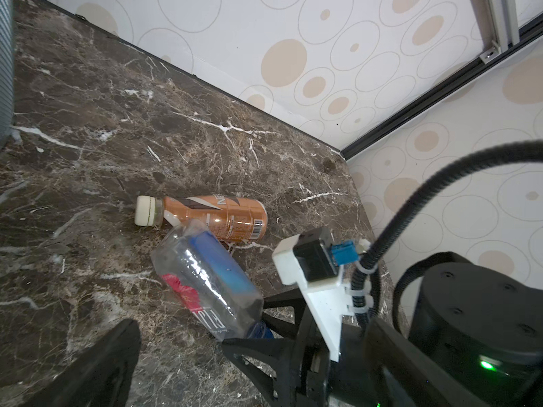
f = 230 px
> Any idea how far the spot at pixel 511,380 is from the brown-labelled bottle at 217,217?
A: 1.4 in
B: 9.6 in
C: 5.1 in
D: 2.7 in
B: 9.6 in
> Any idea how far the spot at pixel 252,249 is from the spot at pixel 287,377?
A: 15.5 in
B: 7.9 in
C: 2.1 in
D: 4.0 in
B: 7.9 in
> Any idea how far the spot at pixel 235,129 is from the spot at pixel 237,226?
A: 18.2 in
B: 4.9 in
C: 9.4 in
C: 9.4 in
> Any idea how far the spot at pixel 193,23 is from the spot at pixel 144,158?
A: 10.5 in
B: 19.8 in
A: 10.5 in
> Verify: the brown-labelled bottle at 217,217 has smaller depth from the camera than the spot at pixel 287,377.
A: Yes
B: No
B: No
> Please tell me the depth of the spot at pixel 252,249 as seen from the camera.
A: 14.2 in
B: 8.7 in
A: 14.2 in
